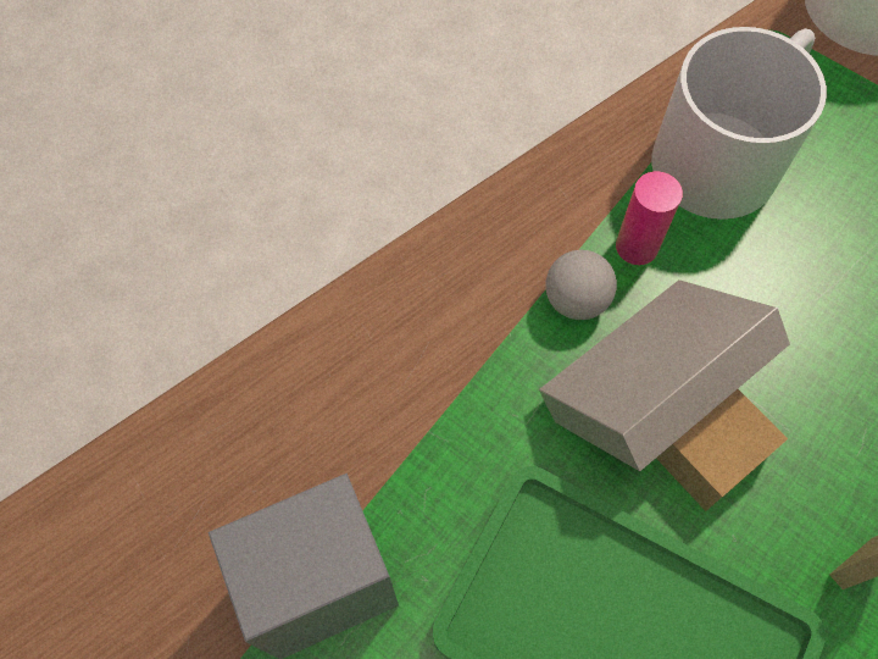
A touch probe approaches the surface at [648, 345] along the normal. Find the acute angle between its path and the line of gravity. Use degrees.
43
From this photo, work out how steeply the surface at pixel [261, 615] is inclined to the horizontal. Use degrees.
0
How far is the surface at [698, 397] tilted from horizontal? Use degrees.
47
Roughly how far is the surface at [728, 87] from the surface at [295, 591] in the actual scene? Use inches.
15.6
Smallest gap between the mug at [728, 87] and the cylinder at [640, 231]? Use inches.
1.1
